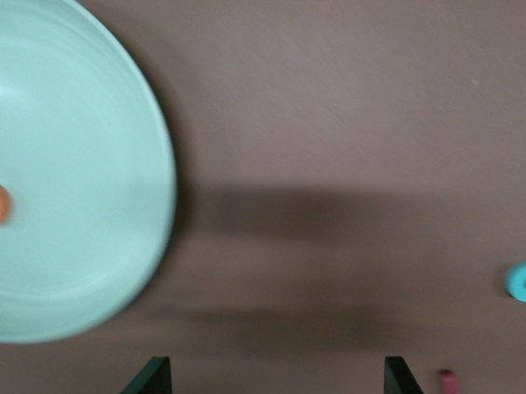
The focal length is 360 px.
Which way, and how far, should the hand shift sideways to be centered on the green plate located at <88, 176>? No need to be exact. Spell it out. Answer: Left eleven centimetres.
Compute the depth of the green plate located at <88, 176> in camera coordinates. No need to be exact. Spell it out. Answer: Twenty-one centimetres.
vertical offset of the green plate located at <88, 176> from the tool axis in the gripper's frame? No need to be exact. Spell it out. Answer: Up nine centimetres.
